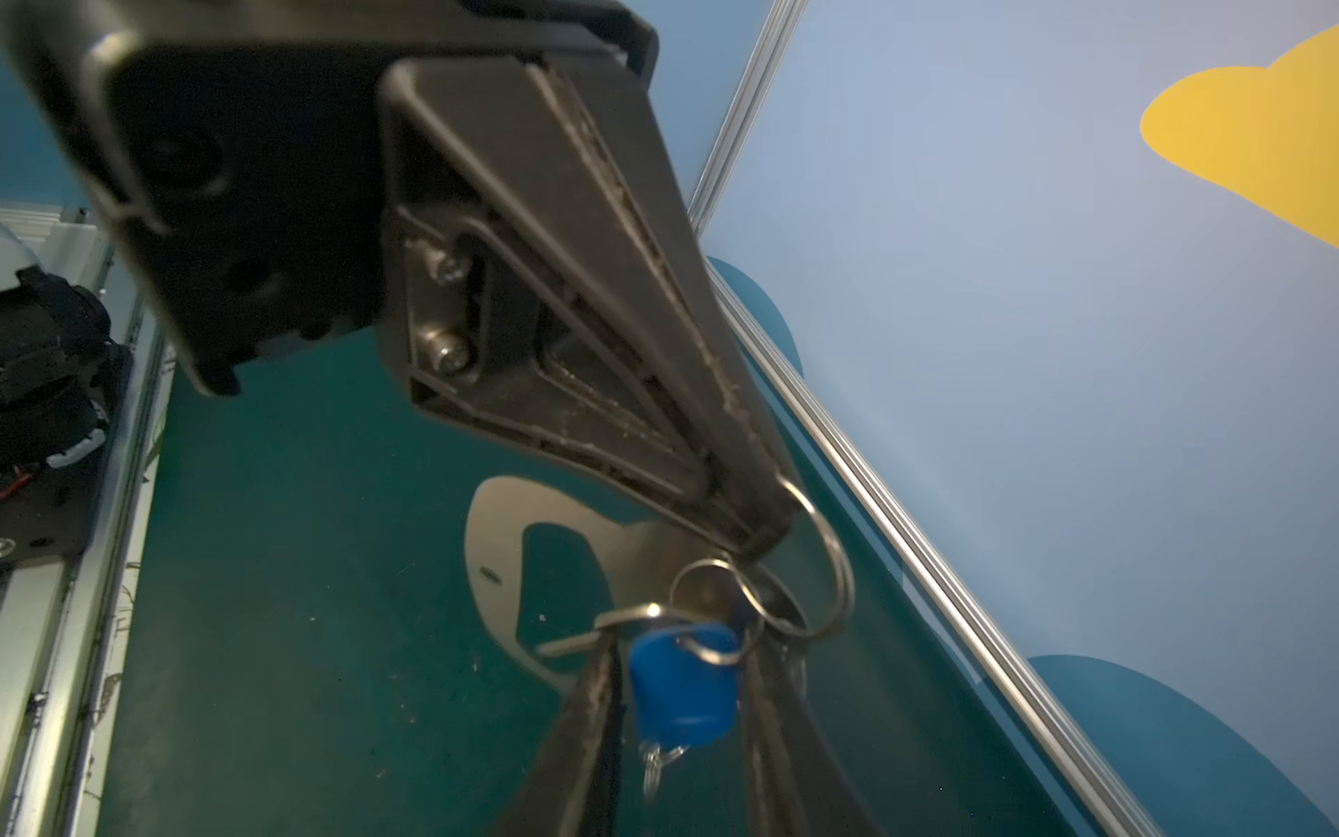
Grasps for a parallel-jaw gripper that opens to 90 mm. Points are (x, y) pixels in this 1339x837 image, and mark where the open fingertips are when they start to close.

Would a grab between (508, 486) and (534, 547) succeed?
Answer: Yes

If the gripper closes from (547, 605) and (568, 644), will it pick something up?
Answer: No

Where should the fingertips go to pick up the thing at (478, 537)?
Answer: [[546, 559], [563, 507]]

